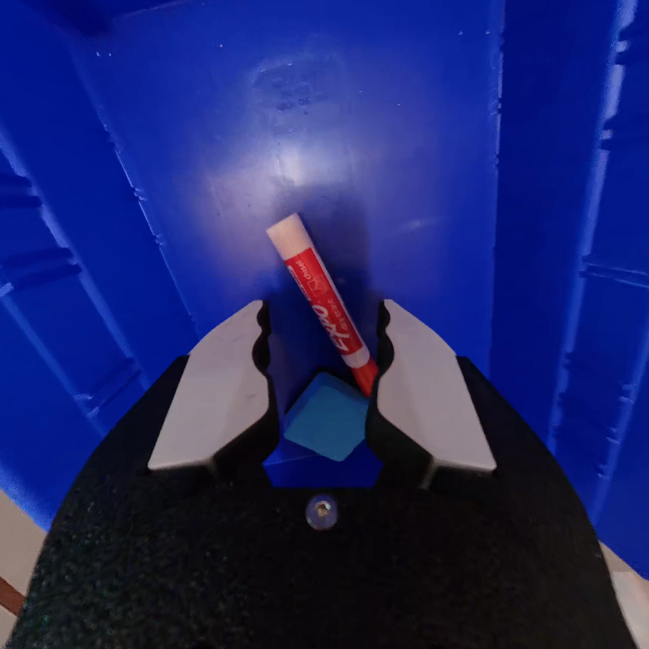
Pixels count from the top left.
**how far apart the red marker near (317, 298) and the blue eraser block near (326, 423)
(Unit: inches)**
3 inches

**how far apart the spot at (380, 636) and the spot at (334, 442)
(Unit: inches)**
6 inches

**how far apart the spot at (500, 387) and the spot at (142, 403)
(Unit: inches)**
8 inches

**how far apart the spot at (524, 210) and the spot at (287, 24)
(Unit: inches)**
5 inches

